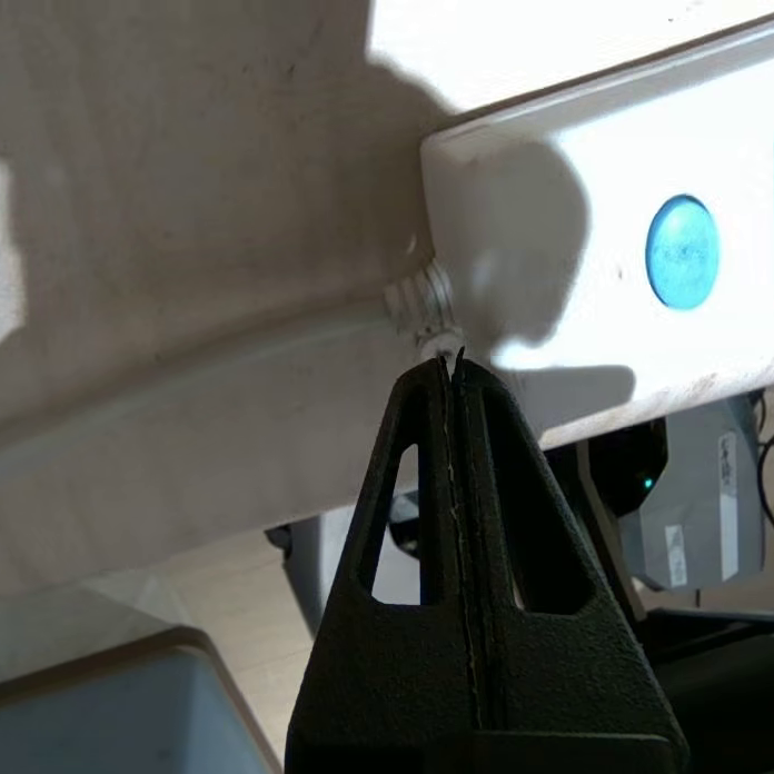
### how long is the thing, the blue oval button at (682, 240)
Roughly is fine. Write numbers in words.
twenty millimetres

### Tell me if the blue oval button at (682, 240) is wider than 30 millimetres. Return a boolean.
false

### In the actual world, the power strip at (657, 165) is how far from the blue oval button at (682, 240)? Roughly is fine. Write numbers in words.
fourteen millimetres

